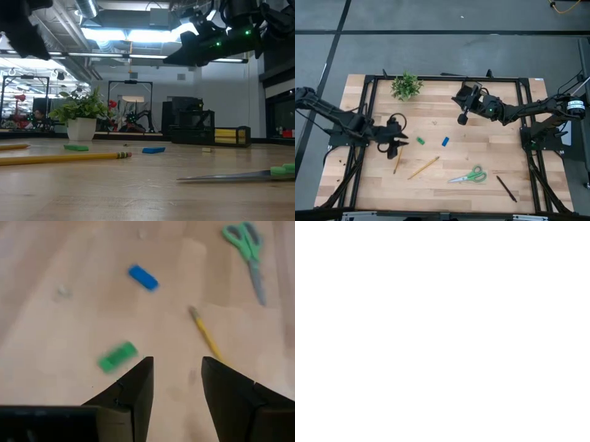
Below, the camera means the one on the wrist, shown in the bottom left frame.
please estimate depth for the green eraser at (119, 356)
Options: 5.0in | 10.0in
10.0in
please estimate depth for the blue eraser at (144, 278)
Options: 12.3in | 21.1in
12.3in
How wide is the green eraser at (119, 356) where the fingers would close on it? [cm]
2.2cm
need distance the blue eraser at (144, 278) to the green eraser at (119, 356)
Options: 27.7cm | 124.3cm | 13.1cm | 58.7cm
13.1cm
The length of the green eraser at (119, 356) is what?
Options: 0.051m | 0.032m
0.051m
